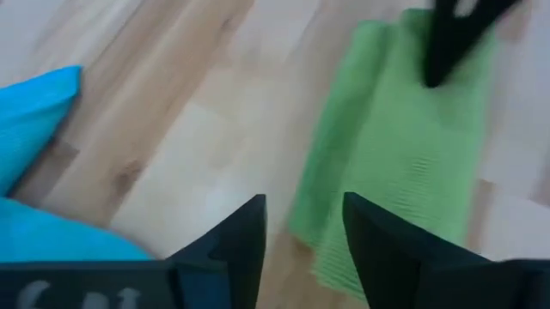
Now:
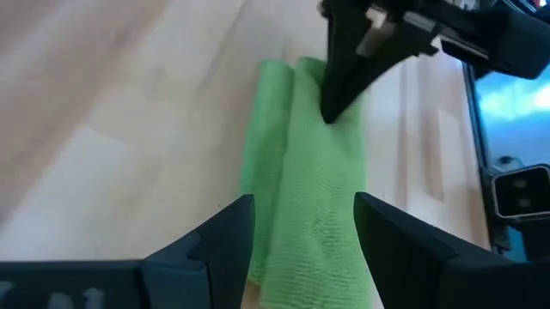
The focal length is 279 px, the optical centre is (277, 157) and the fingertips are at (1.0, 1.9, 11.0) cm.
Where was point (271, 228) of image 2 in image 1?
[335, 196]
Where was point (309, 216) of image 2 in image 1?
[377, 193]
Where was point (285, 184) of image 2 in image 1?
[357, 156]
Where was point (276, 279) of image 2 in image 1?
[329, 251]
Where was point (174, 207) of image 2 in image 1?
[254, 171]
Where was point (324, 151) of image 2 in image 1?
[414, 120]
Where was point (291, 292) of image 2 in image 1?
[340, 268]
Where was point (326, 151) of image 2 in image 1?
[418, 120]
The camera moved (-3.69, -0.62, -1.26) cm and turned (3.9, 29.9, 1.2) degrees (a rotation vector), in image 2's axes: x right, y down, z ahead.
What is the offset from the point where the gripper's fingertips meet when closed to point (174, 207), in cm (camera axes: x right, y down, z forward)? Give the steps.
In image 1: (254, 171)
Lens distortion: small
Corrected for the turn = (254, 171) rotated by (-3.9, -29.9, -1.2) degrees = (84, 198)
Parallax in x = 84 - 174 = -90 px
Pixels from centre = 84 - 277 = -193 px
Depth = (focal length · move right - pixels from centre · move ahead) / parallax = (279 · (-3.69) - (-193) · (-1.26)) / (-90) = (-1029.51 - 243.18) / (-90) = -1272.69 / (-90) = 14.1 cm
Right of the camera = (x - centre x) · depth / focal length = (174 - 277) · 14.1 / 279 = -5.2 cm
Down from the camera = (y - centre y) · depth / focal length = (207 - 157) · 14.1 / 279 = 2.5 cm
Offset = (right, down, depth) - fingertips = (-5.2, 2.5, 14.1) - (1.0, 1.9, 11.0) = (-6.2, 0.6, 3.1) cm
Would closing now pinch that exact spot? no
